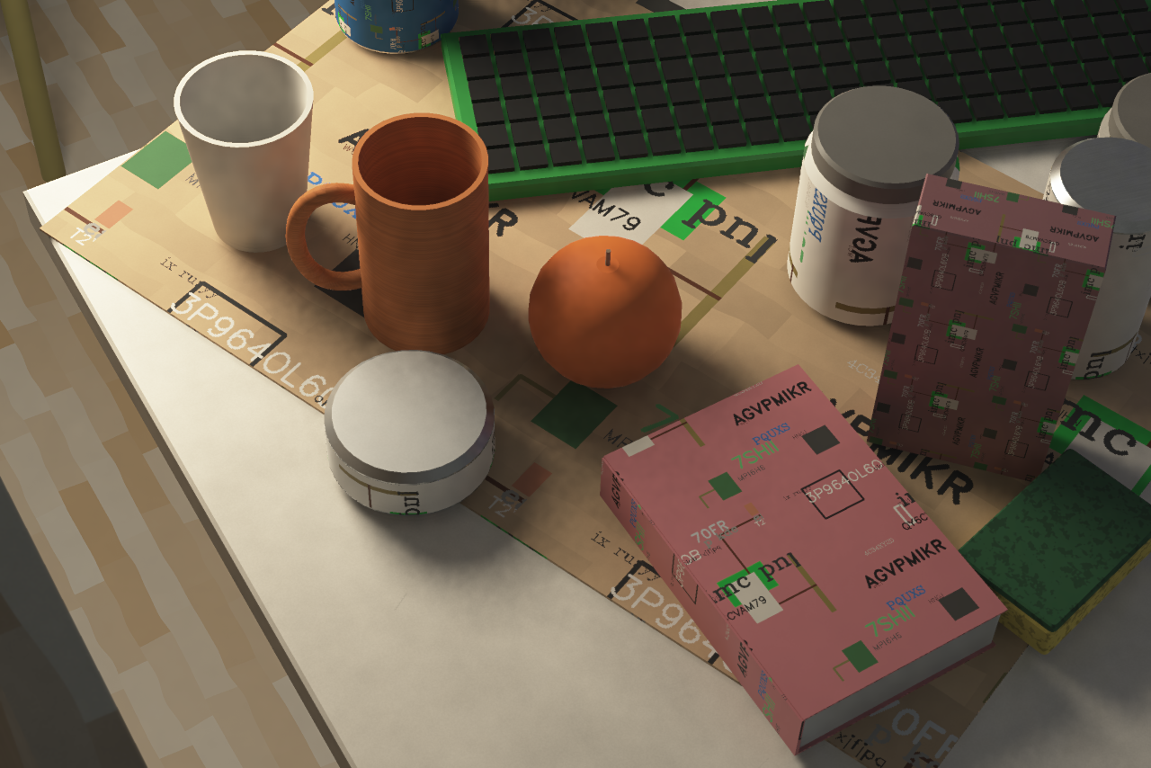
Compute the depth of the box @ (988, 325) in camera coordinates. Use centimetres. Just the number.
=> 102.9
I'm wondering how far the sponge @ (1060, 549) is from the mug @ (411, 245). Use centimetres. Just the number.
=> 35.1
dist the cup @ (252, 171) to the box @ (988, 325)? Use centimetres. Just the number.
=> 38.7
